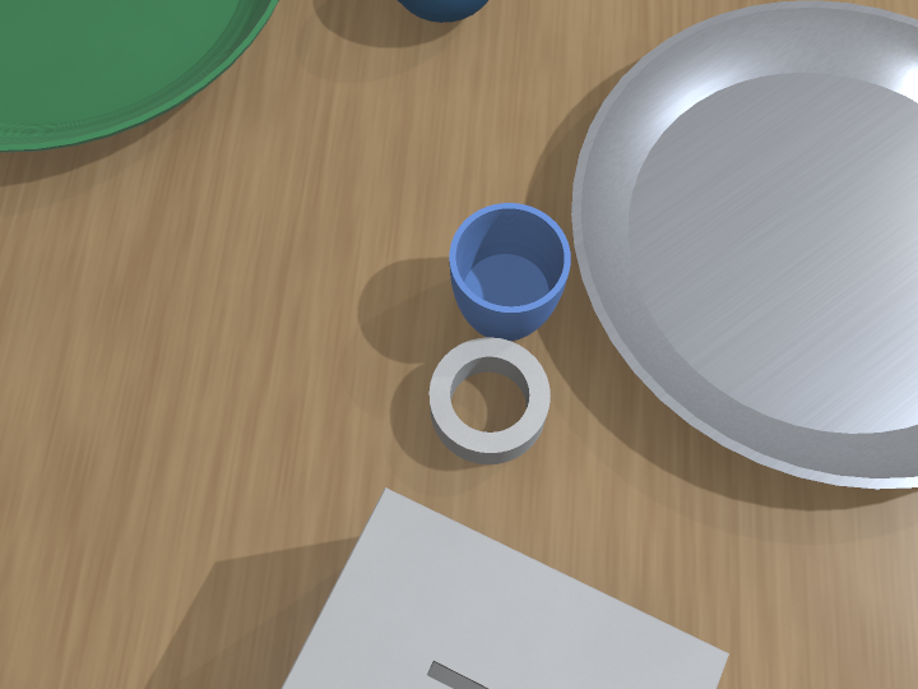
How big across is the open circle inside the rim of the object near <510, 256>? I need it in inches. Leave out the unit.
1.7

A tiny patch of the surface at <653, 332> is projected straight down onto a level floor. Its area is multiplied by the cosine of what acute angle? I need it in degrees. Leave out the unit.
30

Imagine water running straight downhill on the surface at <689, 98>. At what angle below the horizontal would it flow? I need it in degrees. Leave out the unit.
29

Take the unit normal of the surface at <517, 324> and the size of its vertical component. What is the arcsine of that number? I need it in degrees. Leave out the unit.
3

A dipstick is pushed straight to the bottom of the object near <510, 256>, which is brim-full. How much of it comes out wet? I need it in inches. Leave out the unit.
1.4

